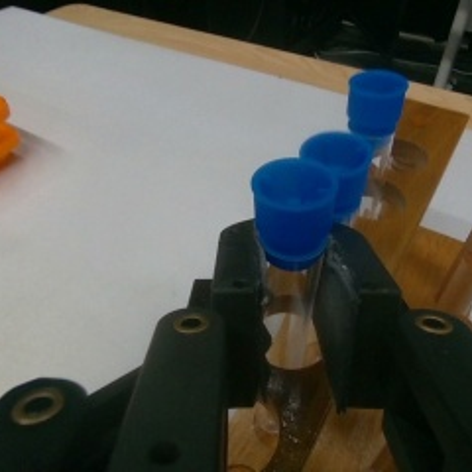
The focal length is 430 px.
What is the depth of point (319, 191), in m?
0.07
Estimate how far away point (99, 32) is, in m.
0.48
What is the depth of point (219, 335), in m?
0.07
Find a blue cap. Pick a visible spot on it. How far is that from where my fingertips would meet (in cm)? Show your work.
Where the fingertips would meet: at (278, 260), depth ≈ 11.2 cm
Blue cap: at (294, 183), depth ≈ 7.1 cm
Ahead = object depth - fingertip depth = 7.1 - 11.2 = -4.1 cm
Right of the fingertips ≈ -0.1 cm
Down from the fingertips ≈ -1.5 cm
Total distance = √(ahead² + right² + down²) = √((-4.1)² + (-0.1)² + (-1.5)²) = 4.4 cm
